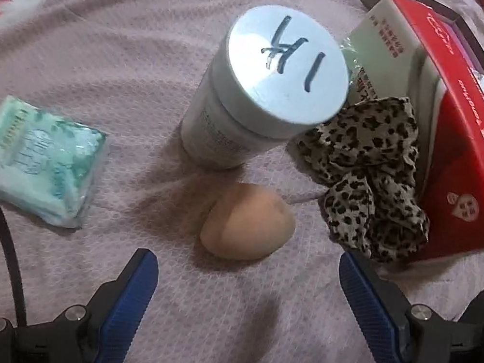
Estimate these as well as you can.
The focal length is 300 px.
Input: With left and right reversed by mistake, which of the leopard-print scrunchie or the peach egg-shaped sponge would be picked as 'the one on the right'?
Output: the peach egg-shaped sponge
Input: Knock the peach egg-shaped sponge into the pale green tissue pack: which way does the pale green tissue pack go on camera, right or left?
Output: left
Input: If the two objects switched spots, which would shift right in the camera's view, the pale green tissue pack or the white bottle near (x=254, y=95)?
Output: the pale green tissue pack
Input: If a robot cleared objects in order of distance from the camera, farthest first, would the pale green tissue pack be cleared before the leopard-print scrunchie?
Output: no
